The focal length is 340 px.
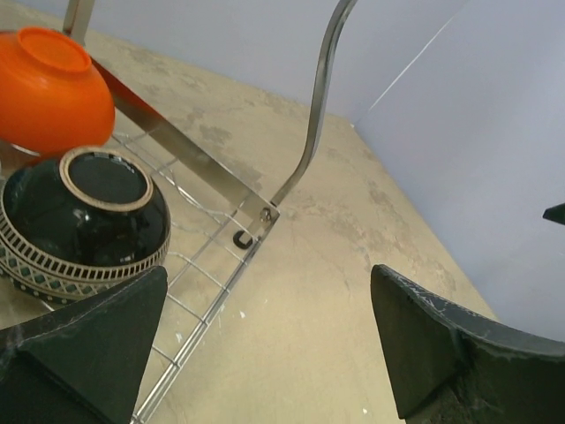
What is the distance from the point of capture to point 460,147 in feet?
2.696

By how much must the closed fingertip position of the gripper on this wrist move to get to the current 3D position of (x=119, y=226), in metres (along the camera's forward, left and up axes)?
(0.052, 0.090, 0.018)

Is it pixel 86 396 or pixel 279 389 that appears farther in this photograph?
pixel 279 389

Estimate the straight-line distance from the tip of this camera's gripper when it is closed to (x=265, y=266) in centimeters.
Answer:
25.9

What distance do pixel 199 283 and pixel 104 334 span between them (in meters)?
0.242

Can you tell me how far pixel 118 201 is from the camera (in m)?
0.201

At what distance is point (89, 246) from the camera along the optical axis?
191 millimetres

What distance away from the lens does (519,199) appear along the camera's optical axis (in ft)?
2.410

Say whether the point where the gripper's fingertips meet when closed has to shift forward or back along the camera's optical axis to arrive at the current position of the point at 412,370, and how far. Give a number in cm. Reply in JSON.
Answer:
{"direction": "back", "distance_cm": 4.8}

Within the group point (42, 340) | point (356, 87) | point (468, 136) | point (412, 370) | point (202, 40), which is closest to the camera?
point (42, 340)

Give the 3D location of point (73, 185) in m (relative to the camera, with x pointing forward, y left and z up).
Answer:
(0.190, 0.119, 0.017)

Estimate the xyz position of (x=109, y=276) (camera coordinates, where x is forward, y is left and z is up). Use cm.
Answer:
(20.1, 10.5, -3.6)

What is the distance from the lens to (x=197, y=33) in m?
0.589

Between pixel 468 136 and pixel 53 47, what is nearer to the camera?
pixel 53 47

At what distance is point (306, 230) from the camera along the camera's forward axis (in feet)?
1.647

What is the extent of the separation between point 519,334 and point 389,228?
2.074ft

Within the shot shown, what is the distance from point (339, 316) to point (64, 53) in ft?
1.257

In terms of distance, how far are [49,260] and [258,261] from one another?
0.240 meters

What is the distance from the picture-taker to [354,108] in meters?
0.964

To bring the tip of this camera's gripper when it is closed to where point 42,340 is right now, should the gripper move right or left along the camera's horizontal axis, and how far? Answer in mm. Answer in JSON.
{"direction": "left", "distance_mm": 43}

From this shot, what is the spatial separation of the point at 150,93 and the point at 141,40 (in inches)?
5.25

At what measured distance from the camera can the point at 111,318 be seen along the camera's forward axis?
0.326ft

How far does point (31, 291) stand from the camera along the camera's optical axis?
0.620 ft

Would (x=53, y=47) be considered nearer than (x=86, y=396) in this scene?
No

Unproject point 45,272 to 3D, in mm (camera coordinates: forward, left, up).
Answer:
(184, 131, -31)

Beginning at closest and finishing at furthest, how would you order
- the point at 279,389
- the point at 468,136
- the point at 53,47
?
the point at 53,47 → the point at 279,389 → the point at 468,136

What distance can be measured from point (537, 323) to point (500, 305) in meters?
0.072
